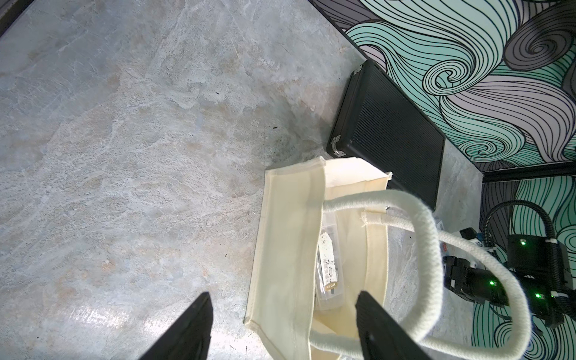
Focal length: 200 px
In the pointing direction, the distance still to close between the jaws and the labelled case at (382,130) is 14.4 in.
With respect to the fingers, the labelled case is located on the right.
